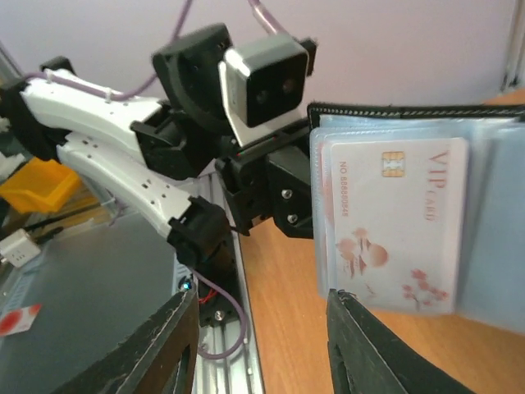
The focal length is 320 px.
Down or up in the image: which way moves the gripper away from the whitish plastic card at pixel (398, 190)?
Down.
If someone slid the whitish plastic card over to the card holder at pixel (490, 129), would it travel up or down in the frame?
Up.
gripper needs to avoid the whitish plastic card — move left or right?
Left.
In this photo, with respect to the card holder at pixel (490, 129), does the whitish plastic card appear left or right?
Left.
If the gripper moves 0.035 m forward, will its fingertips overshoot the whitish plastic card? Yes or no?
No.
